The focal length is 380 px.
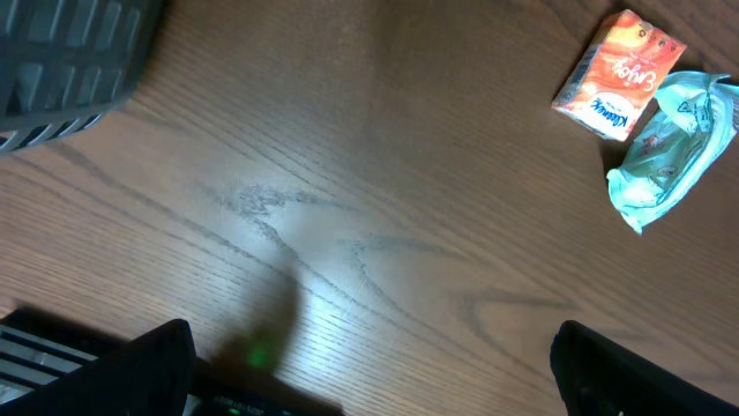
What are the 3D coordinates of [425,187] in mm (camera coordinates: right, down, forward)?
(43, -17, 305)

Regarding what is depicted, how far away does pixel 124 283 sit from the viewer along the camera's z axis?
322mm

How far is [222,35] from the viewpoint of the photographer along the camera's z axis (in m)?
0.27

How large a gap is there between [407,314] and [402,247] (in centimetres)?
6.5

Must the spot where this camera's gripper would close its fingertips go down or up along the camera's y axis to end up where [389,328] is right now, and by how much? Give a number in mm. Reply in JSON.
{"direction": "down", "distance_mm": 76}

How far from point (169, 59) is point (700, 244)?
462 mm

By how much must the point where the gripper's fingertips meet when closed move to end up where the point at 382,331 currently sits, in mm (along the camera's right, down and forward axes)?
(11, 78, 246)

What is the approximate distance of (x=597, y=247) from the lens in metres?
0.32

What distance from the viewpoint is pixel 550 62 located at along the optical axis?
0.920 ft

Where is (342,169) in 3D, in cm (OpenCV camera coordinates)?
(-2.3, -3.1, 29.9)

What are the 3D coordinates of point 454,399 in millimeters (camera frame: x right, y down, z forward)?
(81, 187, 366)

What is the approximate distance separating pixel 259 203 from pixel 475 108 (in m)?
0.19

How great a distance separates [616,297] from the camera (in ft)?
1.11

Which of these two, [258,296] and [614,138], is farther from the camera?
[258,296]

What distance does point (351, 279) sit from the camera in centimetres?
32.6

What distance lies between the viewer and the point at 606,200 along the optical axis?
0.31m

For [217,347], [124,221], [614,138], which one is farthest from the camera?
[217,347]

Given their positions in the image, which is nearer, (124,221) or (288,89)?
(288,89)

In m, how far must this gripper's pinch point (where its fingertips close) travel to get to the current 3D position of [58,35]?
0.20

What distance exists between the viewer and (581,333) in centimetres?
8.3

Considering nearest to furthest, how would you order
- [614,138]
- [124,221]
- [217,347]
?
1. [614,138]
2. [124,221]
3. [217,347]

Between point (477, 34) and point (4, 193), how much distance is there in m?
0.39

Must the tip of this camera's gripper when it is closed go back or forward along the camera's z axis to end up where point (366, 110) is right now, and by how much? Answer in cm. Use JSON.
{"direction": "forward", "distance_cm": 19.1}

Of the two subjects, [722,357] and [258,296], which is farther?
[722,357]

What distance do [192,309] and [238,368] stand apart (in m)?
0.07

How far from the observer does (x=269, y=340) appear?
34.1 cm

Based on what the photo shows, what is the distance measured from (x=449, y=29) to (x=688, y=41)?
181 mm
